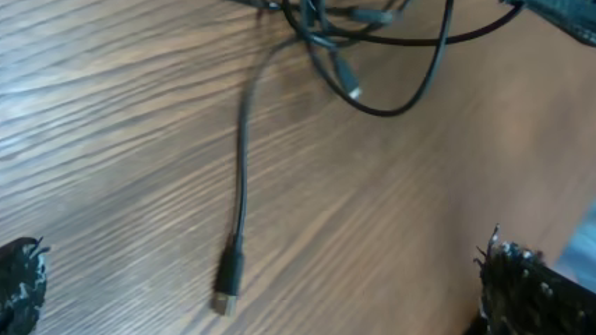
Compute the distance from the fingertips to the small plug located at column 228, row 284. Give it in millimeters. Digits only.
217
